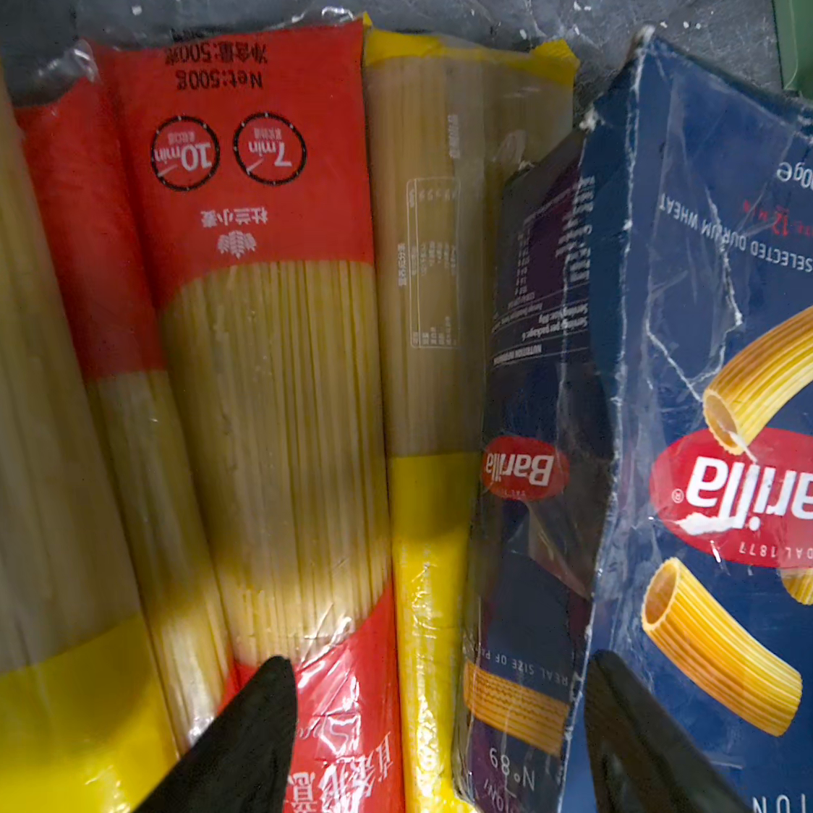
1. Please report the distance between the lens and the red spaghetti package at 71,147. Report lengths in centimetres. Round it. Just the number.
13
